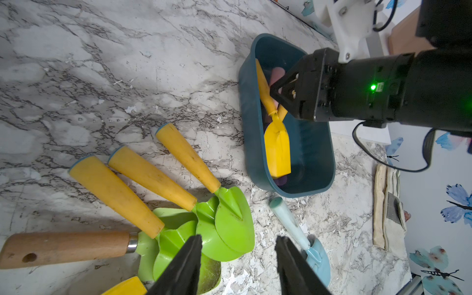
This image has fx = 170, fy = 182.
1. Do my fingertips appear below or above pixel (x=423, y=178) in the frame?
below
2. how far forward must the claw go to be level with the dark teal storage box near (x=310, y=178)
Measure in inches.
7.6
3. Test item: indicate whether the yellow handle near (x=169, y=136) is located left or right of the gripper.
left
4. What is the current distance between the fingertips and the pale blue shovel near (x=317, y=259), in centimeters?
29.2
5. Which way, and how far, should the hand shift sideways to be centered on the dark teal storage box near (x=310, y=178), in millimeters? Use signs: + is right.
+137
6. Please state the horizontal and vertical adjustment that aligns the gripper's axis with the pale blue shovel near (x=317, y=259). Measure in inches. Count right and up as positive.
[+5.8, -8.6]
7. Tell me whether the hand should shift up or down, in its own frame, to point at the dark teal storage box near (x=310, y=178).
down
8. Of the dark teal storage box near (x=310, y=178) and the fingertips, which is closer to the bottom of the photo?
the fingertips
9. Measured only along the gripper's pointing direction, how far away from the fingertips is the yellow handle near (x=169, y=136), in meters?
0.124
